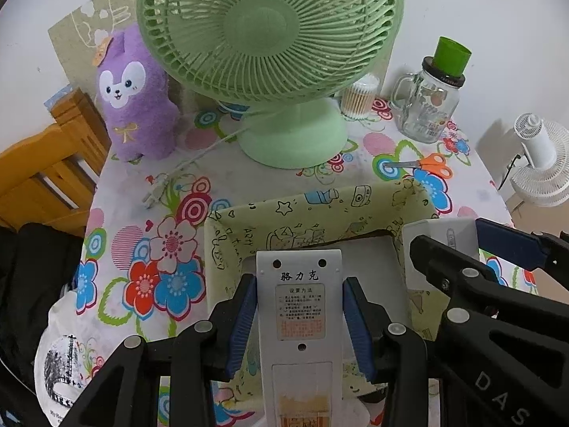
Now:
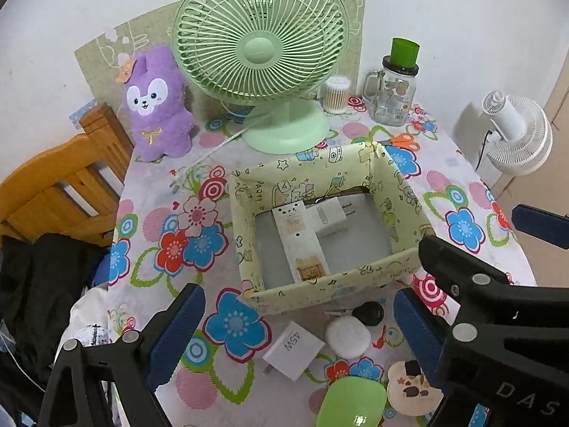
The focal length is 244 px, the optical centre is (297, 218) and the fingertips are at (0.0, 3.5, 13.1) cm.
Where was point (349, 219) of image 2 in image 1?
[363, 271]
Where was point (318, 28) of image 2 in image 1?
[356, 5]
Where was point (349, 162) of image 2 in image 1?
[377, 206]
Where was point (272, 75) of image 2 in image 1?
[278, 66]
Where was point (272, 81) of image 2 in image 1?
[277, 75]
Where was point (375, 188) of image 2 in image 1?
[402, 237]
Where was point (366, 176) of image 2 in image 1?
[394, 220]
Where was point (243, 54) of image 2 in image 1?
[238, 35]
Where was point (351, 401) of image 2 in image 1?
out of view
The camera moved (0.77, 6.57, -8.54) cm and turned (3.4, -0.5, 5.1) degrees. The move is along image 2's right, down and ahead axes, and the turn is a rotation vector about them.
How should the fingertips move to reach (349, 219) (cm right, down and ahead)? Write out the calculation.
In image 1: (363, 271)
Lens distortion: small
With the camera's turn undone = (363, 271) rotated by (-3.4, 0.5, -5.1) degrees = (371, 280)
Parallax in y = 280 - 219 = 61 px
Pixels from centre = 280 - 218 = 62 px
Depth = (focal length × move down - pixels from centre × move ahead) / parallax = (244 × 6.57 - 62 × (-8.54)) / 61 = (1603.08 - (-529.48)) / 61 = 2132.56 / 61 = 35.0 cm
Right of the camera = (x - centre x) × depth / focal length = (349 - 297) × 35.0 / 244 = 7.5 cm
Down from the camera = (y - centre y) × depth / focal length = (219 - 218) × 35.0 / 244 = 0.1 cm
Offset = (right, down, depth) - fingertips = (7.5, 0.1, 35.0) - (0.0, 3.5, 13.1) = (7.5, -3.4, 21.9) cm
Would the fingertips close on that exact spot? no
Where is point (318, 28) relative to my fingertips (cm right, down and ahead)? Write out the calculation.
In image 1: (356, 5)
Lens distortion: too large to triangulate
Estimated depth ≈ 20.9 cm
Right of the camera ≈ 2.3 cm
Down from the camera ≈ -21.0 cm
Offset = (right, down, depth) - fingertips = (2.3, -21.0, 20.9) - (0.0, 3.5, 13.1) = (2.3, -24.5, 7.8) cm
Would the fingertips close on that exact spot? no
